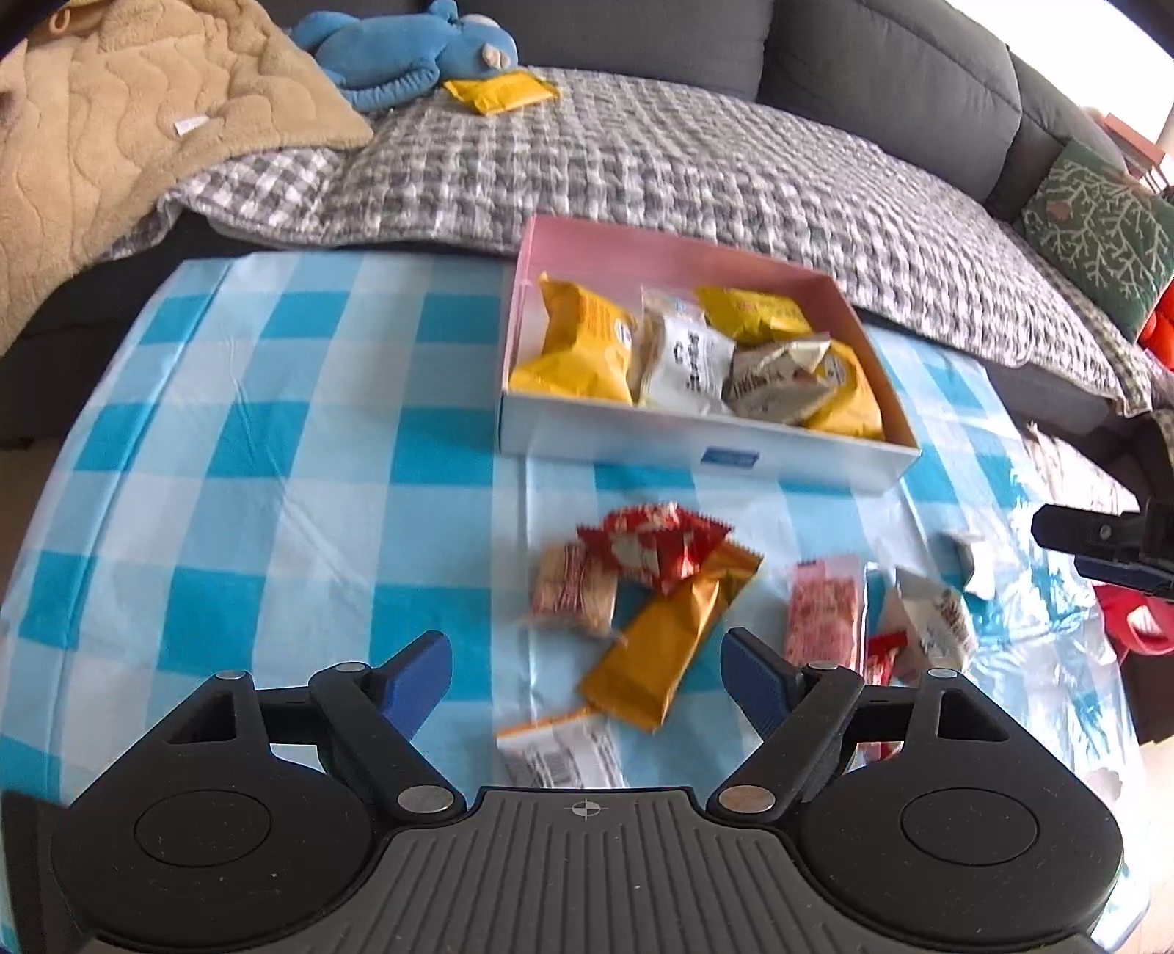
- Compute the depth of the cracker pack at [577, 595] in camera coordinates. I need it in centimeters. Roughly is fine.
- Around 23 cm.
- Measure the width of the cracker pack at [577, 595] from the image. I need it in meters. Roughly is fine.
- Best guess: 0.04 m.
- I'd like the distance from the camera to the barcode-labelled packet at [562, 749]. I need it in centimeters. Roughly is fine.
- The camera is 21 cm from the barcode-labelled packet at [562, 749].
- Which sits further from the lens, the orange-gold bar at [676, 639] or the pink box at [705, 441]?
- That's the pink box.
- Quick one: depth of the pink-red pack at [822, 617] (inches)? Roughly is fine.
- About 9 in.
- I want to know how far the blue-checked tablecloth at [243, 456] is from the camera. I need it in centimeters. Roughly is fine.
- Its depth is about 26 cm.
